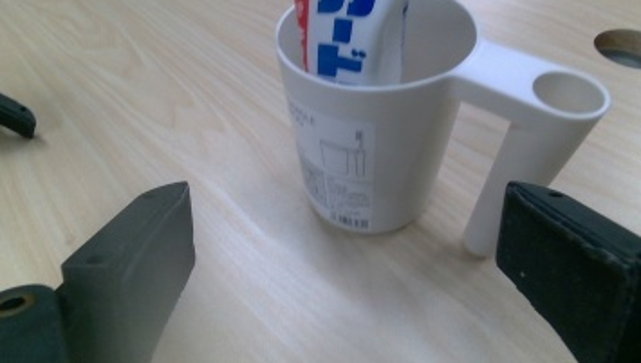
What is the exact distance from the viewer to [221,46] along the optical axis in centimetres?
32.2

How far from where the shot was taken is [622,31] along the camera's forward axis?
0.990ft

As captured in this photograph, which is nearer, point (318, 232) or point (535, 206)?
point (535, 206)

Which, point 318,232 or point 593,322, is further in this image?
point 318,232

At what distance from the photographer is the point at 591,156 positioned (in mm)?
230

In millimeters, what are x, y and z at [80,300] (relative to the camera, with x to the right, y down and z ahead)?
(-39, 19, 62)

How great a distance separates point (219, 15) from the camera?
353 millimetres

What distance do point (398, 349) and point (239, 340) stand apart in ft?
0.23

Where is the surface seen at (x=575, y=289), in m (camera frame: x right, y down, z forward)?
(0.047, 0.020, 0.073)

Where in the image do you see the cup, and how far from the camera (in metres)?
[380,143], 0.144 metres

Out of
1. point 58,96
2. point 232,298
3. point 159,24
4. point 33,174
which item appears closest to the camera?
point 232,298

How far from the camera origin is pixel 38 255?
0.21 meters

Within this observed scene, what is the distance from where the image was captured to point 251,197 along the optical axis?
224mm

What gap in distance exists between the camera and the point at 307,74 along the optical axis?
0.13 meters

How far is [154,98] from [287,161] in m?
0.12

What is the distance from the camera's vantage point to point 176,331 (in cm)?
18.0

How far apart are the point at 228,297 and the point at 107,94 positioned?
200 millimetres

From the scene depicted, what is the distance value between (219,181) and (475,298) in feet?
0.50
